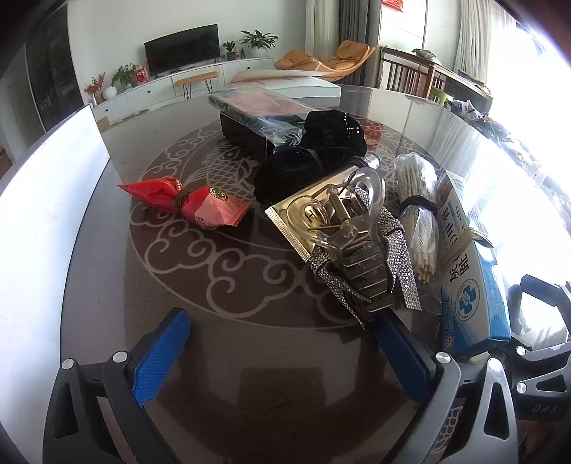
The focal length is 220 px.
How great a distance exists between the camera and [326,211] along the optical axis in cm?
10.2

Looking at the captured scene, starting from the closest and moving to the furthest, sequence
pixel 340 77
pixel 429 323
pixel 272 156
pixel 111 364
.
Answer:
pixel 111 364 → pixel 429 323 → pixel 272 156 → pixel 340 77

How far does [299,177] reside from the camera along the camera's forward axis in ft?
0.459

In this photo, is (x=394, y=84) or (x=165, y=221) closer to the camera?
(x=165, y=221)

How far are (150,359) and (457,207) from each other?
7.73 inches

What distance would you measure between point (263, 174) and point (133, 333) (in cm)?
13.5

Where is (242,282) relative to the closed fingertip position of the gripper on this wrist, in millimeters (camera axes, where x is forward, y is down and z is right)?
(1, -14, -22)

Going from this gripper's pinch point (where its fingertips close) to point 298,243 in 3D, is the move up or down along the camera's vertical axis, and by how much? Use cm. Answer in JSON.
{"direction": "up", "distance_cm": 3.7}

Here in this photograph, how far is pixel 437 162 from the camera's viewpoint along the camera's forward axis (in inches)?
8.93

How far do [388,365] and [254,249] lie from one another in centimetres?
11.0

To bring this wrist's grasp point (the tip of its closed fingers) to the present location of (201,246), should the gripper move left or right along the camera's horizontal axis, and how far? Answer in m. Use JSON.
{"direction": "left", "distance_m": 0.054}

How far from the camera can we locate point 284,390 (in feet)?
0.310

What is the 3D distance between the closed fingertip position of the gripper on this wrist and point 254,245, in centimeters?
4.4

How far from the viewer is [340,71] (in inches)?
59.29

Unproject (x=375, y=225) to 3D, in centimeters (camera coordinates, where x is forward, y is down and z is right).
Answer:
(8.5, -1.0, 4.0)

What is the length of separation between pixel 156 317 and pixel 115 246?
3.26 inches

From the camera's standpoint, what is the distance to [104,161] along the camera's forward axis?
9.12 inches

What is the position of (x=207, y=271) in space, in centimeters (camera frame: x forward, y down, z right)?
(13.5, 1.5, -4.6)

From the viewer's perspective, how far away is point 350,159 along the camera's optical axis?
155 mm

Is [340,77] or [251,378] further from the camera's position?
[340,77]

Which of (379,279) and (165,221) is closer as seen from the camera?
(379,279)

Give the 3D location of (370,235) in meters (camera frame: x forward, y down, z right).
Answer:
(0.086, -0.005, 0.038)

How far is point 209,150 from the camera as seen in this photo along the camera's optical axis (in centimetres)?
22.8

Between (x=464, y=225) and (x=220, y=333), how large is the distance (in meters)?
0.165

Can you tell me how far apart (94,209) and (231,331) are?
211 millimetres

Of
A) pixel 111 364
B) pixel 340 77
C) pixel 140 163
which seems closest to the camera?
pixel 111 364

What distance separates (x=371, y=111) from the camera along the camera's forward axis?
32.5 centimetres
